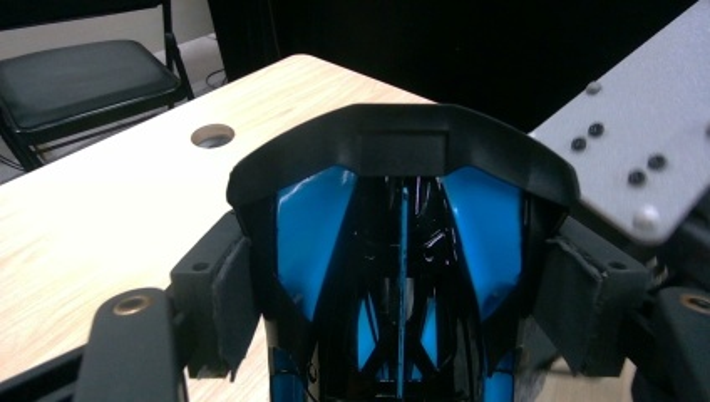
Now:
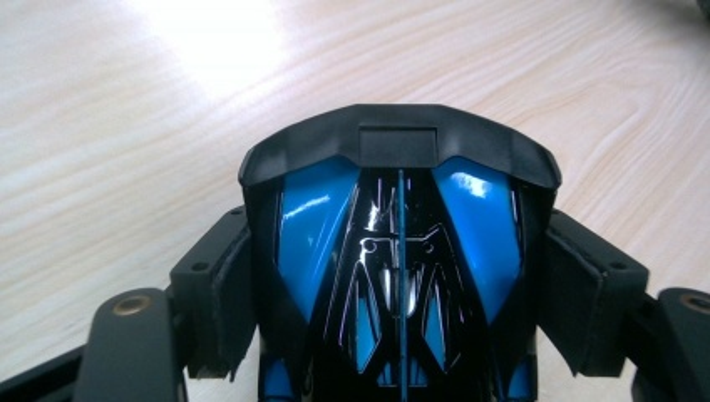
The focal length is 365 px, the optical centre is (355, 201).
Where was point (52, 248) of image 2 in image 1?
out of view
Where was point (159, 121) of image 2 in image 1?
out of view
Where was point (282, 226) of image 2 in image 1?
moved
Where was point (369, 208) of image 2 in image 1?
moved
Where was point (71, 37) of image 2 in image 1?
out of view
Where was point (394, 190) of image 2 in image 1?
moved
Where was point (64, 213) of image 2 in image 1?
out of view
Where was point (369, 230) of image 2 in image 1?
moved
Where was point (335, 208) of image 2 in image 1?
moved
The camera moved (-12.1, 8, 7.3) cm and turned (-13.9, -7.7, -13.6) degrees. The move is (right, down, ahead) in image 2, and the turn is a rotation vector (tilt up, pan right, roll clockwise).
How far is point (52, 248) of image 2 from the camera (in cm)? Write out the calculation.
In image 1: out of view, so can't triangulate
Depth ≈ 14.0 cm
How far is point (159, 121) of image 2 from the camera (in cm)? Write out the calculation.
In image 1: out of view, so can't triangulate
Depth ≈ 17.6 cm
